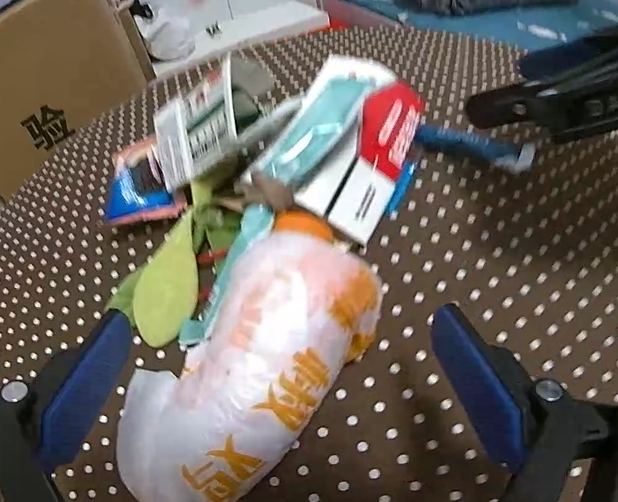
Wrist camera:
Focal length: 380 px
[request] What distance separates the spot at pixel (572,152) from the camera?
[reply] Approx. 8.0 inches
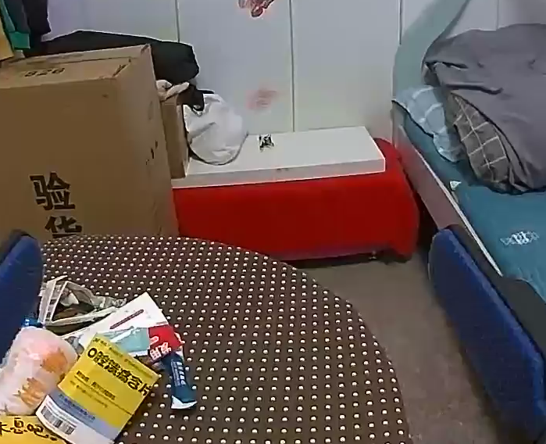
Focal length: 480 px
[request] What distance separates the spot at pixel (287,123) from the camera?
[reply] Approx. 70.3 inches
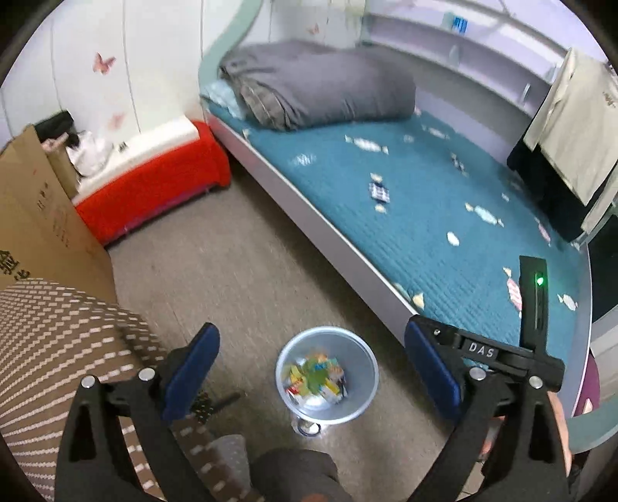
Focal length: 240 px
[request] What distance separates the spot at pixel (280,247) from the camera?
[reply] Approx. 41.1 inches
